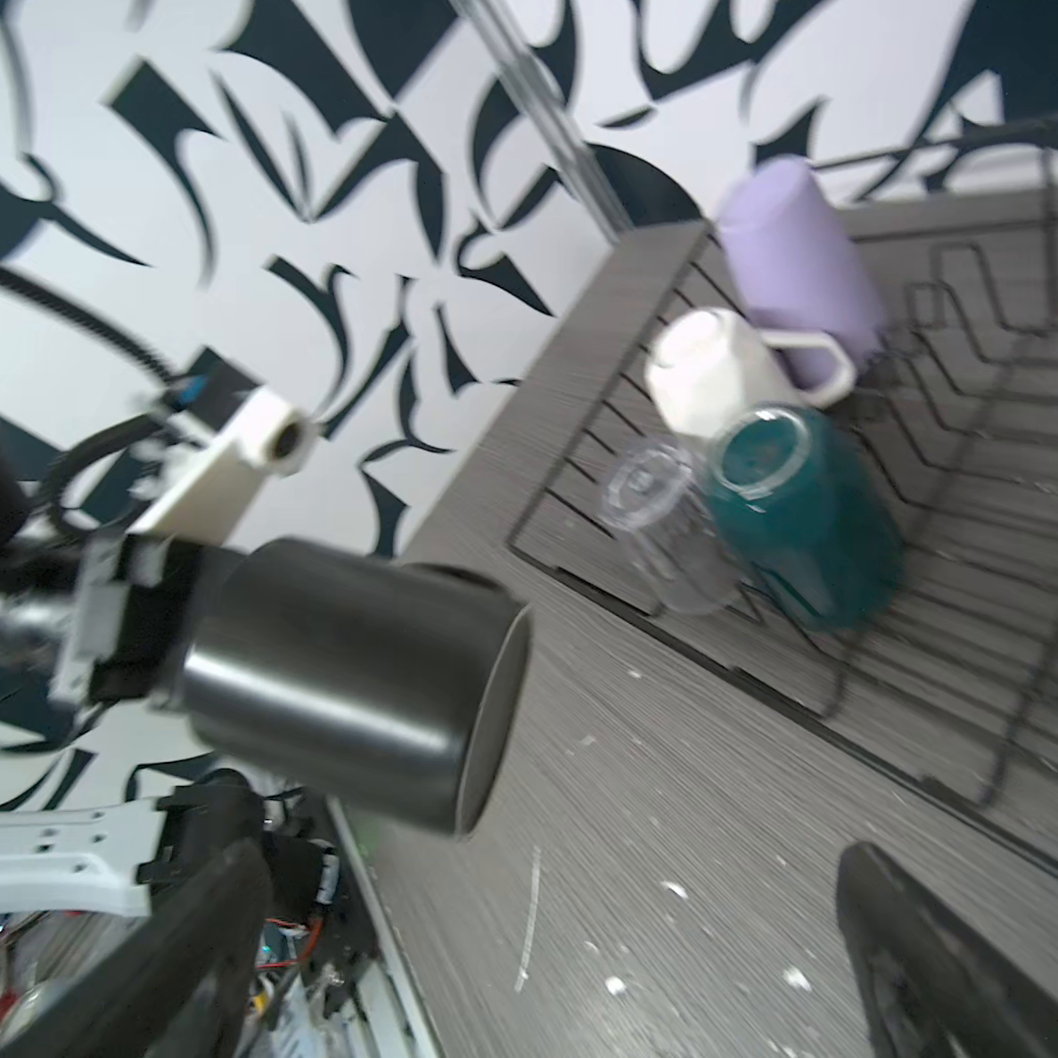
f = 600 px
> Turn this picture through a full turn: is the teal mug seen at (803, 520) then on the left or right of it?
Right.
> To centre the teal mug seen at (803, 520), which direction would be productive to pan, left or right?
Right.
